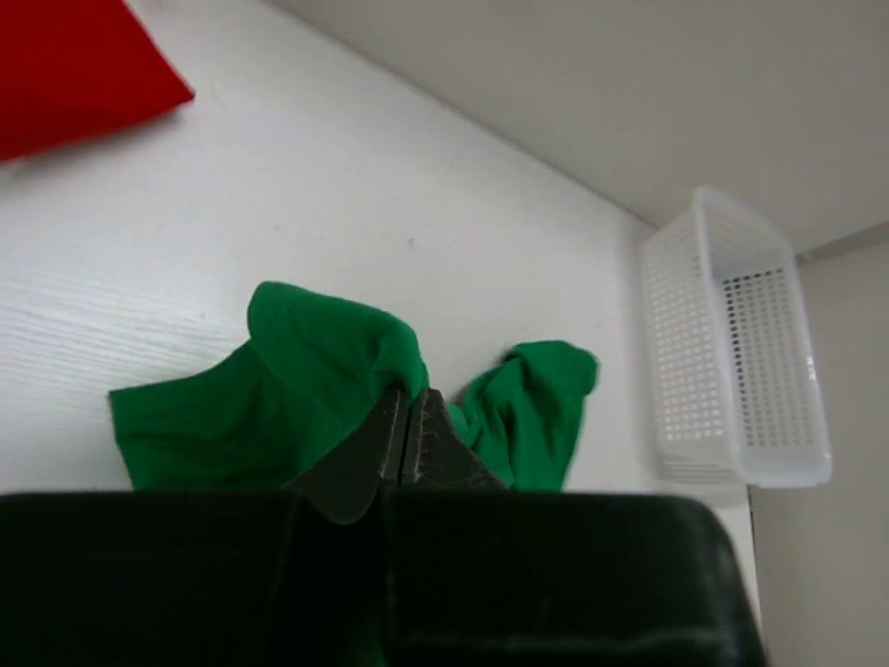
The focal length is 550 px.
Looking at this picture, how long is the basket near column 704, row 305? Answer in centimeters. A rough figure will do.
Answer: roughly 34 centimeters
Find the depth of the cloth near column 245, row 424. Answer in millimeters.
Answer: roughly 350 millimeters
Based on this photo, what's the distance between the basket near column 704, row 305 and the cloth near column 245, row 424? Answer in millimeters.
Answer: roughly 503 millimeters
